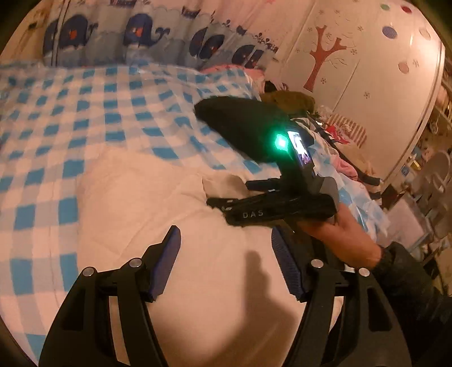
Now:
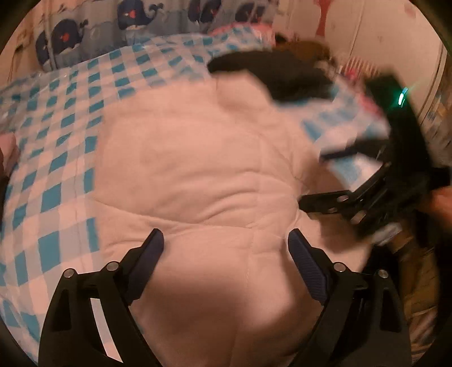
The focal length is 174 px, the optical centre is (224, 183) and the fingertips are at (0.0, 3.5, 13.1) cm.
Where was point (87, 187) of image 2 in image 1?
[62, 219]
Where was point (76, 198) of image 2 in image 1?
[50, 230]
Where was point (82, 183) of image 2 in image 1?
[56, 213]
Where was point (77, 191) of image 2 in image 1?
[51, 221]
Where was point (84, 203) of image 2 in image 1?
[57, 236]
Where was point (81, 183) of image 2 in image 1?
[55, 213]
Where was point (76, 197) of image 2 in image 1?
[50, 228]
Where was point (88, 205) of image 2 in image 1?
[61, 239]
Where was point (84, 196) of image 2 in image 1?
[58, 228]
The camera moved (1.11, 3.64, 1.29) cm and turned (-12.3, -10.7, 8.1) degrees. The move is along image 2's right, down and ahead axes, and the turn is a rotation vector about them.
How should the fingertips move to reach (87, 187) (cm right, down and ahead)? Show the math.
Same point in image 1: (62, 219)
Lens distortion: too large to triangulate
Depth by eye ≈ 20.9 cm
Right of the camera ≈ -21.5 cm
Down from the camera ≈ 0.7 cm
From the fingertips = (right, down, depth) - fingertips = (-21.5, 0.7, 20.9) - (0.0, 3.5, 13.1) = (-21.5, -2.8, 7.8) cm
Between the fingers? no
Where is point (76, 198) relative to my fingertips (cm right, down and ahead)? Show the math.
Same point in image 1: (50, 230)
Lens distortion: too large to triangulate
Depth by eye ≈ 19.4 cm
Right of the camera ≈ -22.8 cm
Down from the camera ≈ 2.4 cm
From the fingertips = (right, down, depth) - fingertips = (-22.8, 2.4, 19.4) - (0.0, 3.5, 13.1) = (-22.8, -1.1, 6.3) cm
Between the fingers? no
